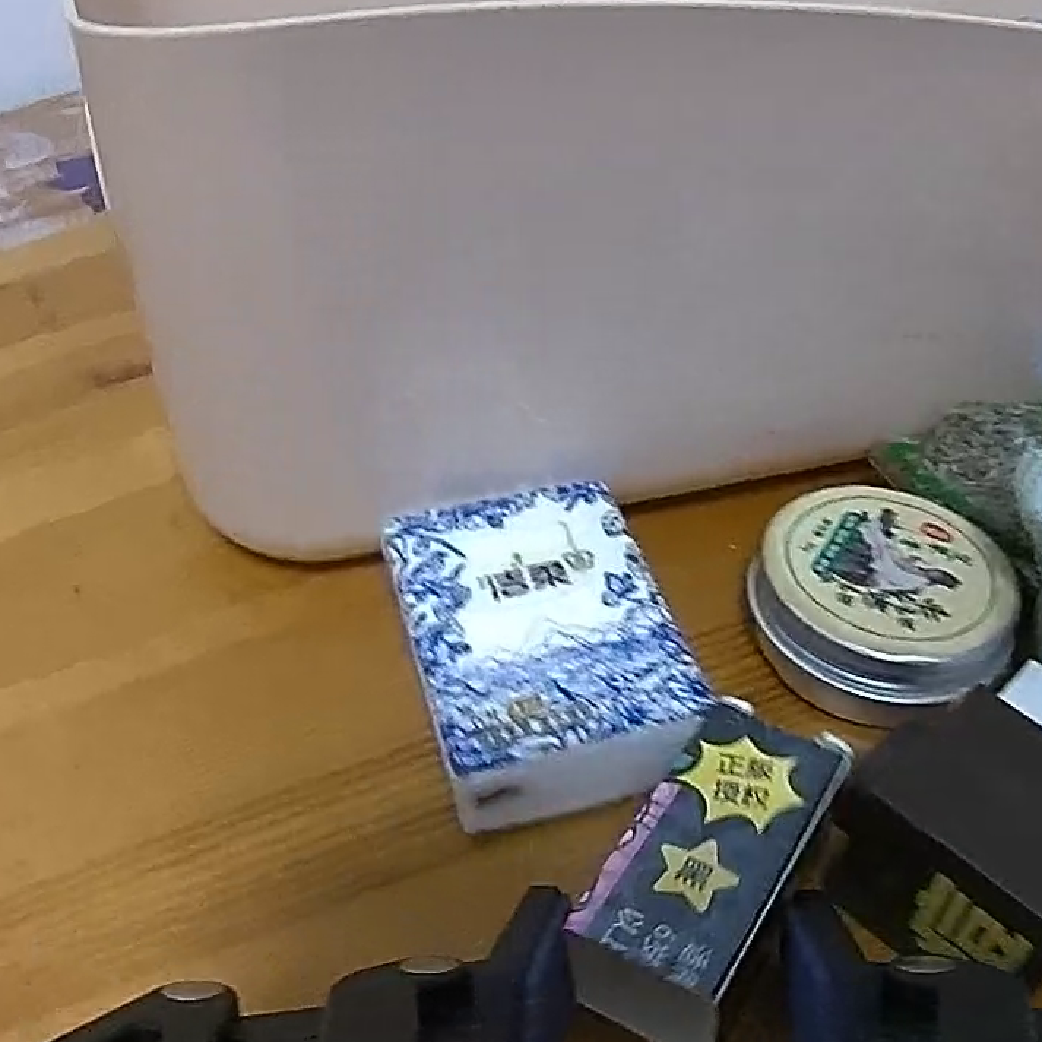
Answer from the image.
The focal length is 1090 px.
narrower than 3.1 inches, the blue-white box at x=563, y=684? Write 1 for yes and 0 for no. 1
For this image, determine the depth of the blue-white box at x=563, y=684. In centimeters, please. Close to 18.2 centimeters.
